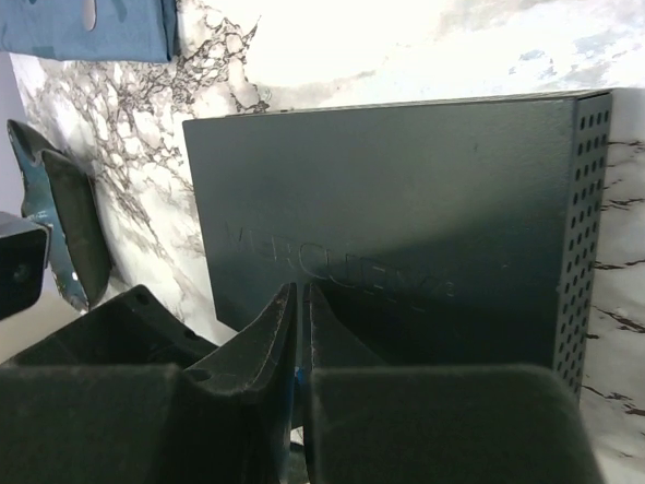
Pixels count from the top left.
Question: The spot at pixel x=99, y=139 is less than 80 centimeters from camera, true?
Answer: yes

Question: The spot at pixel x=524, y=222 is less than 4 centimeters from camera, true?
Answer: no

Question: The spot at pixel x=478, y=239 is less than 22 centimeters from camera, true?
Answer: yes

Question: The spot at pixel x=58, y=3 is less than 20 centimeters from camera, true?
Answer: no

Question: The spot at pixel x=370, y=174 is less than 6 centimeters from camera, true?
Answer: no

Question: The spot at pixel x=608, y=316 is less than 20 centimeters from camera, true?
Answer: yes

